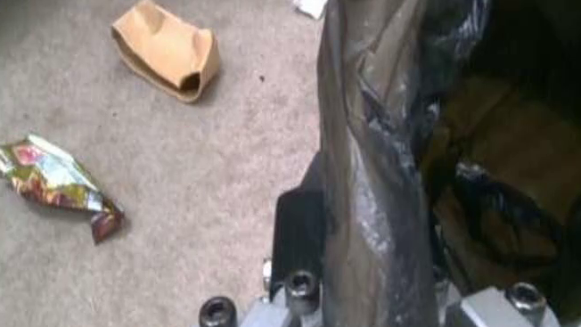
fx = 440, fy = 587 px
* **the white scrap located at (310, 1) range from camera:** 833 mm
* **camera proximity the colourful wrapper located at (56, 184) vs the brown paper bag located at (165, 50):** The colourful wrapper
* **the brown paper bag located at (165, 50) maximum length:** 180 mm
